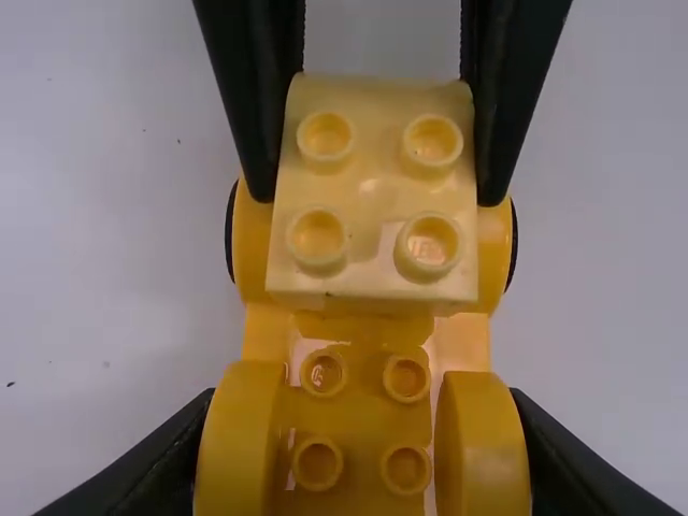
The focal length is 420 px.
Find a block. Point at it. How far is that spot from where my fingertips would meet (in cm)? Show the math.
Where the fingertips would meet: at (355, 414), depth ≈ 9.5 cm
Block: at (373, 233), depth ≈ 6.5 cm
Ahead = object depth − fingertip depth = 6.5 − 9.5 = -3.0 cm
Right of the fingertips ≈ 0.3 cm
Down from the fingertips ≈ -3.9 cm
Total distance = √(ahead² + right² + down²) = √((-3.0)² + 0.3² + (-3.9)²) = 4.9 cm
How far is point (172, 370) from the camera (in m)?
0.10
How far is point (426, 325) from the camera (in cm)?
8.8
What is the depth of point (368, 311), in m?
0.08
